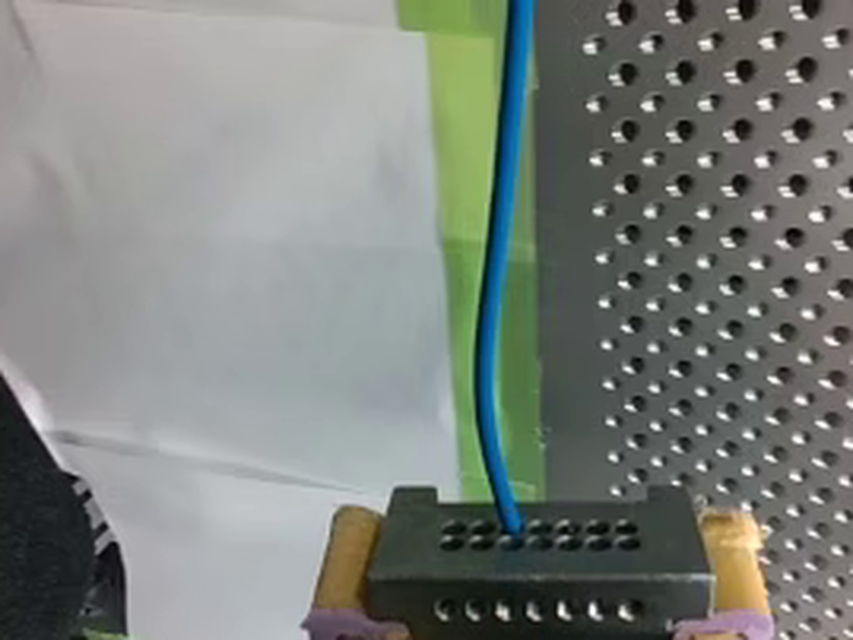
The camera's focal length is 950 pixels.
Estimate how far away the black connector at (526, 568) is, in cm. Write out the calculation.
Physical size ≈ 4.1 cm
Endpoints: (369, 568), (708, 568)
Apparent size = 708 - 369 = 339 px
Distance from the camera = focal length * physical size / apparent size = 950 * 4.1 / 339 = 11.5 cm
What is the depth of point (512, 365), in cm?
42.4
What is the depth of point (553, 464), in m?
0.451
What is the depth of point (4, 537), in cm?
58.4
